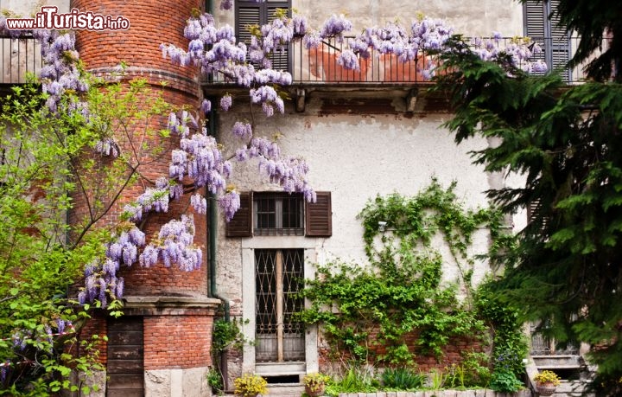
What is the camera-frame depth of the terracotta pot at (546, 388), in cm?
1358.6
